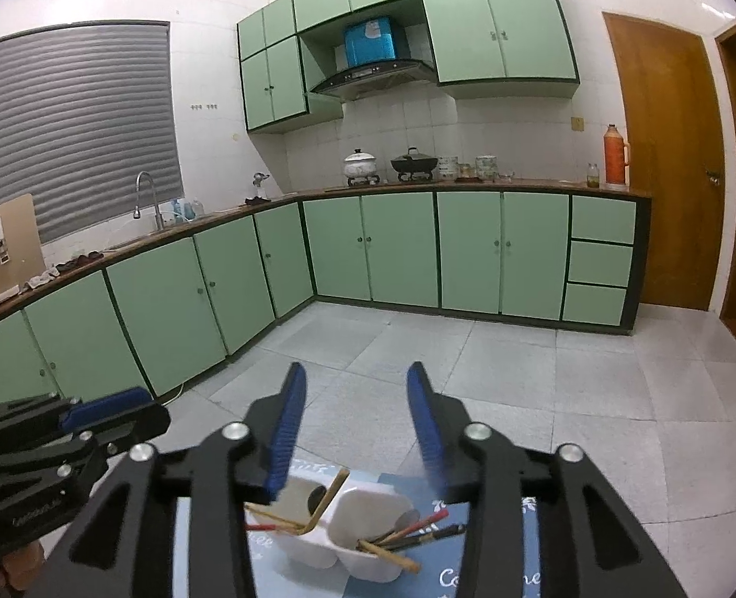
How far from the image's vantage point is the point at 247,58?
73.18 inches

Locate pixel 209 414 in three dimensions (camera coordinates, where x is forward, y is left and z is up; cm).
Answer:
(127.3, 72.2, -53.3)

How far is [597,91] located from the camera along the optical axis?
128.8 cm

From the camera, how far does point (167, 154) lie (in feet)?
5.362

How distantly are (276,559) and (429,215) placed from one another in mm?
1676

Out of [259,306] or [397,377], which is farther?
[259,306]

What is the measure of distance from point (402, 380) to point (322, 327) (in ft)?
2.430

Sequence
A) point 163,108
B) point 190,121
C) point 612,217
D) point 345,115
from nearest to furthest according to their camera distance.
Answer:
point 612,217 → point 163,108 → point 190,121 → point 345,115

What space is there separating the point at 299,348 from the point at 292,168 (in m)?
1.699

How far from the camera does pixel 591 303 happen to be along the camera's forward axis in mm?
1423

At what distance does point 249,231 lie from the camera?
68.16 inches

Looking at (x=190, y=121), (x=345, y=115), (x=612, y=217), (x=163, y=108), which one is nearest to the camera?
(x=612, y=217)

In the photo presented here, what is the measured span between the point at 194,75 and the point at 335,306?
6.683 ft

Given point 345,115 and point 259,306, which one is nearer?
point 259,306

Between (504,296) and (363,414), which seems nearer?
(363,414)

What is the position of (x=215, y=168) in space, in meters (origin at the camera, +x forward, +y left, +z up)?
(1.992, 1.102, 0.947)

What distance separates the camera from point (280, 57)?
1743 millimetres

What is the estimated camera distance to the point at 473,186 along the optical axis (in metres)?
1.513

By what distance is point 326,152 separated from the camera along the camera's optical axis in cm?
240.6

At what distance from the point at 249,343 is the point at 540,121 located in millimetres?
2317

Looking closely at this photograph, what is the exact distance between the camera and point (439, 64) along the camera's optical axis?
53.82 inches

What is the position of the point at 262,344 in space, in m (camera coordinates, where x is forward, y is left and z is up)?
(1.851, 0.634, -0.275)

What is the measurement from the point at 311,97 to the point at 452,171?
1102 millimetres
